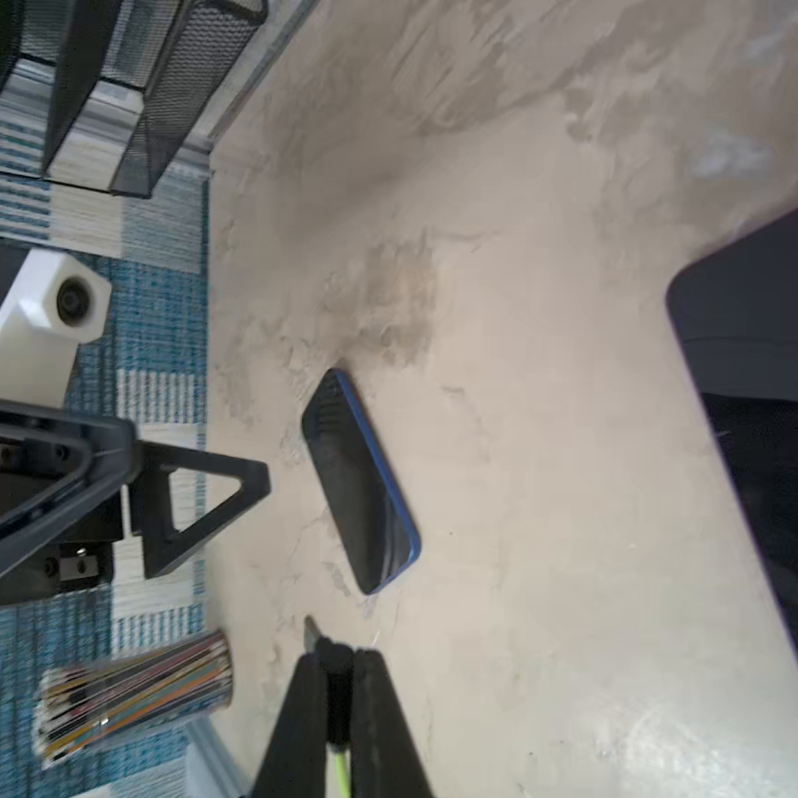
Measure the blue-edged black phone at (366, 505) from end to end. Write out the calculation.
True size ≈ 14.9 cm
Endpoints: (319, 385), (395, 576)
Size in pixels = √((395 − 319)² + (576 − 385)²) = 206 px
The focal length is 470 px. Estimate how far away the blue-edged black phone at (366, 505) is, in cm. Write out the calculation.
Depth = focal length × true size / size in pixels = 470 × 14.9 / 206 = 34.0 cm
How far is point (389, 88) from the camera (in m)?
0.325
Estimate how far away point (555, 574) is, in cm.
22.1
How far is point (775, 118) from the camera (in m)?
0.158
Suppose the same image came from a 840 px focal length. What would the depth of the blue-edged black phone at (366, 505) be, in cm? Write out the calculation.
Depth = focal length × true size / size in pixels = 840 × 14.9 / 206 = 60.8 cm
